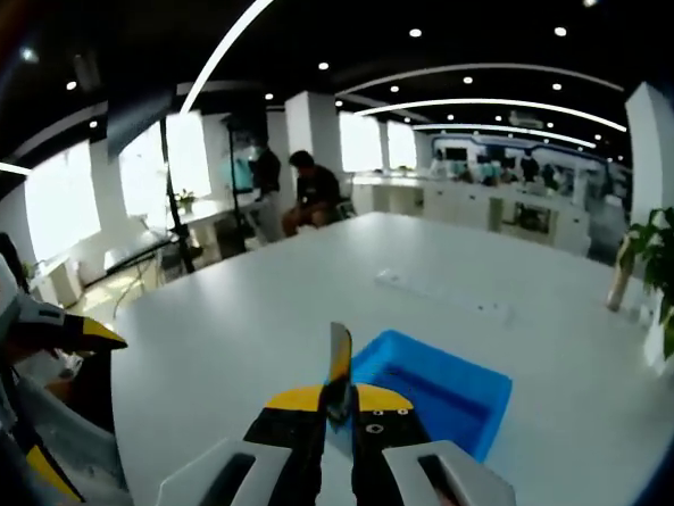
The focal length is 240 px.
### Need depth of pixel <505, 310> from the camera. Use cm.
36.2

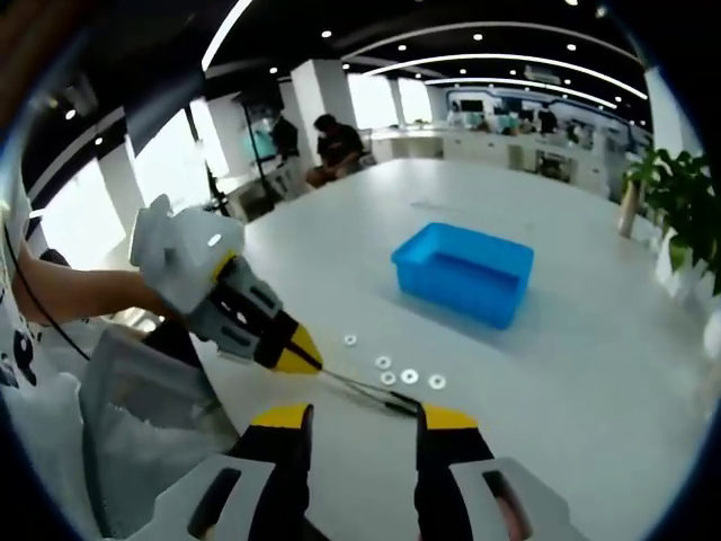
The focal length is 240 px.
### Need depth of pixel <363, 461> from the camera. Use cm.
16.6

